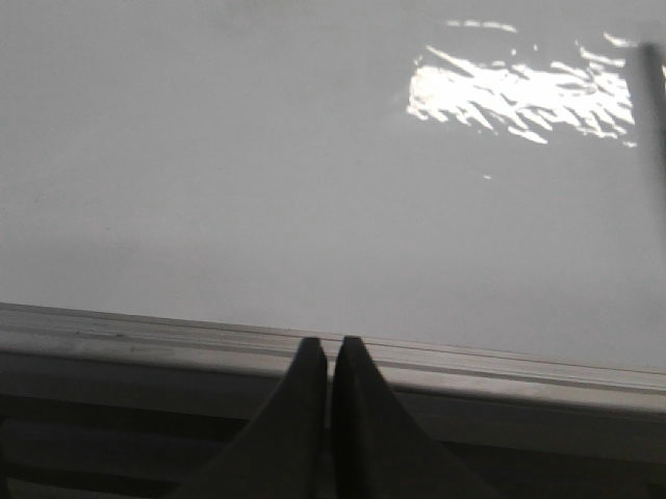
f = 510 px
Q1. Is the spot at pixel (357, 443) more distant from the camera than 16 centimeters? Write 1 for yes and 0 for no.
A1. 0

Q2. Is the spot at pixel (266, 450) in excess of 13 centimeters from the lens? Write 1 for yes and 0 for no.
A2. 0

Q3. Please tell me the depth of the edge strip near (157, 333) as seen from the camera. Reply in plain English.
A3. Approximately 21.0 centimeters.

Q4. depth of the spot at pixel (624, 348)
Reply in plain English.
A4. Close to 21.0 centimeters.

Q5. distance camera the spot at pixel (382, 62)
Reply in plain English.
A5. Depth: 22.8 centimeters.

Q6. What depth would a depth sensor at the camera report for the spot at pixel (144, 301)? Reply in plain English.
A6. I'd estimate 21.2 centimeters.

Q7. What's the depth to the spot at pixel (160, 121)? Reply in plain English.
A7. Depth: 22.4 centimeters.

